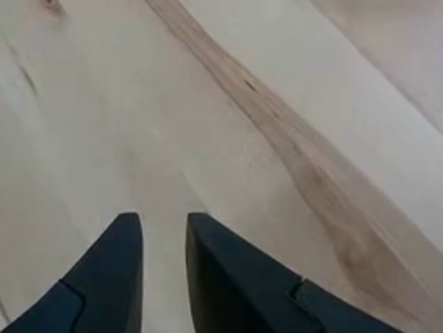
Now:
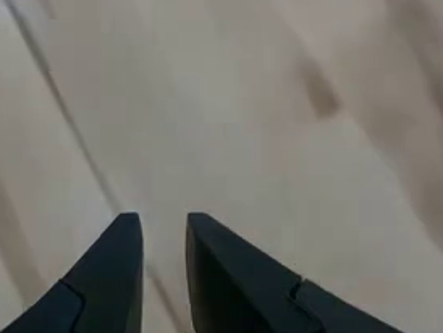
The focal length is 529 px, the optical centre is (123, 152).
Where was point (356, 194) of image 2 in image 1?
out of view
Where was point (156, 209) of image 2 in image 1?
out of view
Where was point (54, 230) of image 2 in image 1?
out of view
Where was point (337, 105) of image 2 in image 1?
hidden
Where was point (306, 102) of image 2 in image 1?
hidden
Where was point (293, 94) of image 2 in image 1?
hidden
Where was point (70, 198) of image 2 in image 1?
out of view
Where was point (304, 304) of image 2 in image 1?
on the gripper
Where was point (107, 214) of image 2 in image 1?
out of view
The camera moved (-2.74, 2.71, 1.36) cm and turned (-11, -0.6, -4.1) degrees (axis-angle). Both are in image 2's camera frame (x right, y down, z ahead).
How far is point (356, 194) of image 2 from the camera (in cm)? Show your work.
Match in image 1: out of view, so can't triangulate
Depth ≈ 17.4 cm
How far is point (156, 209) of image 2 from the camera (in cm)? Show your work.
Match in image 1: out of view, so can't triangulate
Depth ≈ 18.3 cm
